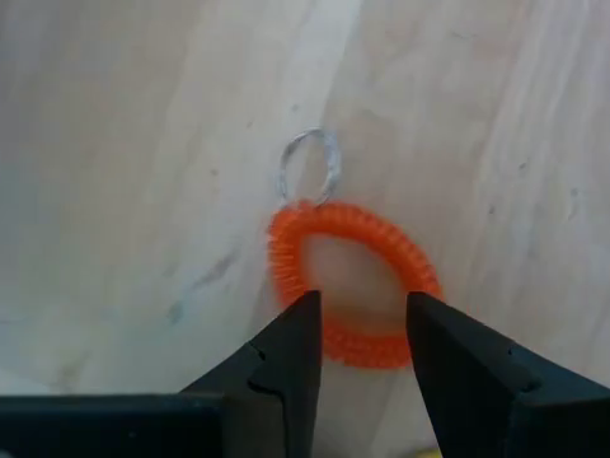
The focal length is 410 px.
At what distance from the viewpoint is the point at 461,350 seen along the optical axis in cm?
7.1

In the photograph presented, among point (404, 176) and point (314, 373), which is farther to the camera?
point (404, 176)

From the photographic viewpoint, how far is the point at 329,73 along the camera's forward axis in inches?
4.69

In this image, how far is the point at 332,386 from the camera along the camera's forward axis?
11.6cm

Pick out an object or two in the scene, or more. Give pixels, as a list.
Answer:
- small metal ring (308, 166)

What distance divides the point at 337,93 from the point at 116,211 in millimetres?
76

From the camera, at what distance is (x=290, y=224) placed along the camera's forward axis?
11.8 cm

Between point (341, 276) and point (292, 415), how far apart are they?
0.053m

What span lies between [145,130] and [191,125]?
0.015 metres

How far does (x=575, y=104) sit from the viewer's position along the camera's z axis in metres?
0.108

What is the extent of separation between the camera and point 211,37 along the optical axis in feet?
0.410

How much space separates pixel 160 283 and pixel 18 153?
0.063 m

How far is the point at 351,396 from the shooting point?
11.5 centimetres

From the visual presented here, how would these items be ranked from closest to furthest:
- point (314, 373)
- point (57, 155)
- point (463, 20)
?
point (314, 373) → point (463, 20) → point (57, 155)

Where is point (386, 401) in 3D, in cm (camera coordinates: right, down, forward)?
(2.3, 4.9, 11.4)

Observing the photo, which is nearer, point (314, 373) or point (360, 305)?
point (314, 373)

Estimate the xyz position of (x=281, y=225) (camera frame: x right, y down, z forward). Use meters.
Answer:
(-0.007, -0.001, 0.120)

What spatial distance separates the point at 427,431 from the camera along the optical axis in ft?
0.372
